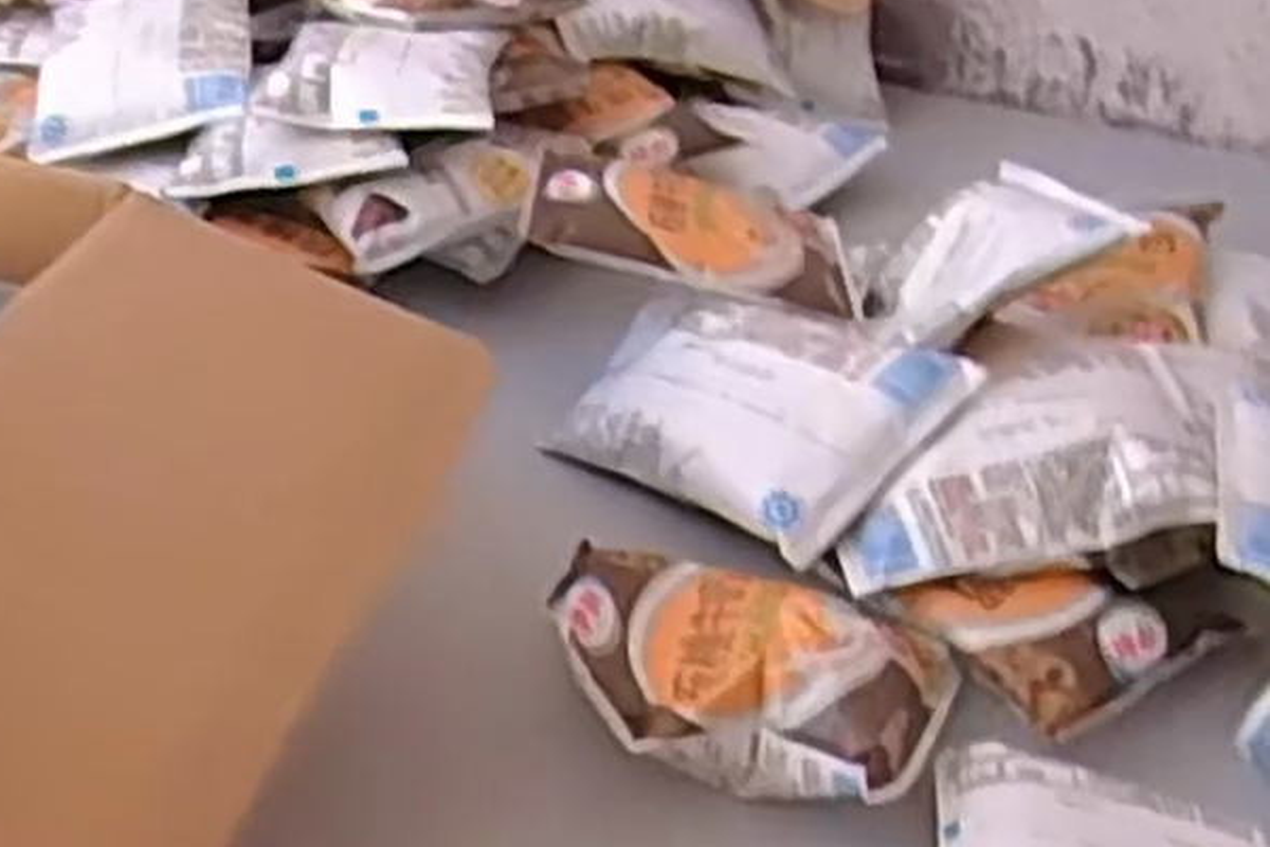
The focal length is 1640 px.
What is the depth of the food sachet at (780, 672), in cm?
48.4
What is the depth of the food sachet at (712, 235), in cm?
66.2
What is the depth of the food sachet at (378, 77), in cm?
68.8
